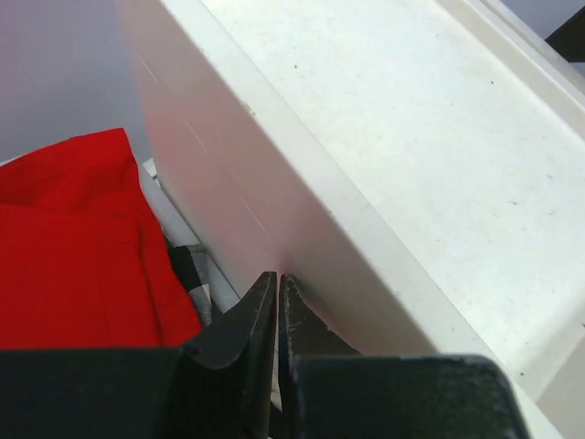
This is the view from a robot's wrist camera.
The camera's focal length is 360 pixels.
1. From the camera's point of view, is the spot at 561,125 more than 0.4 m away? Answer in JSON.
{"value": false}
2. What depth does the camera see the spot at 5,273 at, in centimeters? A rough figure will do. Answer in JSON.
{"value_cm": 23}
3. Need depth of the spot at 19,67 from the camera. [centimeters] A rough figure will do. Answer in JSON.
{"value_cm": 24}
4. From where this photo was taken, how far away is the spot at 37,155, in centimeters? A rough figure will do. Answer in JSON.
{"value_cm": 26}
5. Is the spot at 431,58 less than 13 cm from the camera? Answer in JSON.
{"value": false}
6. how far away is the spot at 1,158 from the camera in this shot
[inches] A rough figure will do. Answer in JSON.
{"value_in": 11}
